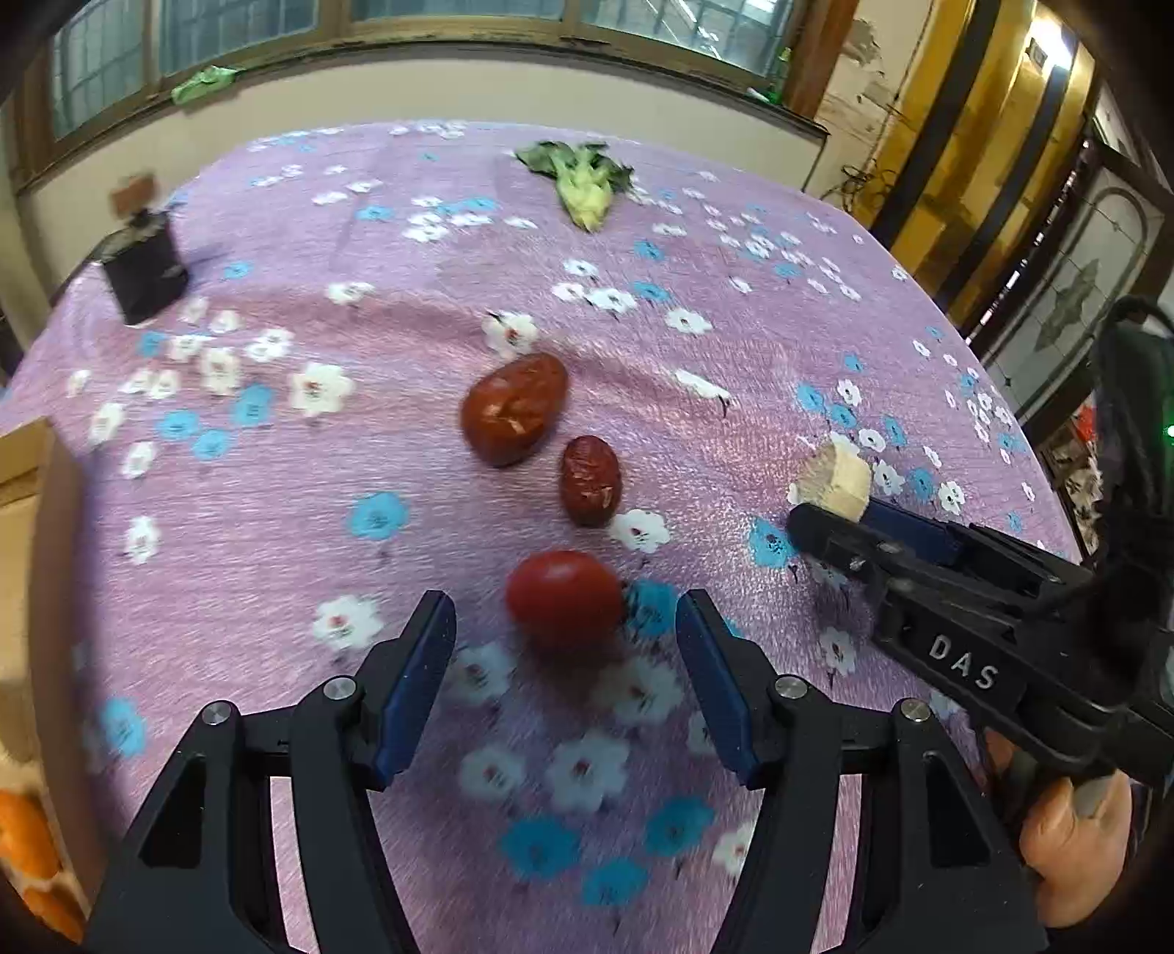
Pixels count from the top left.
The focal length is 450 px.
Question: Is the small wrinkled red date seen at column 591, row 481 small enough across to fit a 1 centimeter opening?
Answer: No.

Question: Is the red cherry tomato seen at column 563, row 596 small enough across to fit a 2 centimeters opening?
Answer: No.

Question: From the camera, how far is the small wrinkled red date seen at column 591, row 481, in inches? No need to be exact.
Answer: 6 inches.

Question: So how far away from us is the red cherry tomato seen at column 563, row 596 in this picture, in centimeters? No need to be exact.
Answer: 12 centimeters.

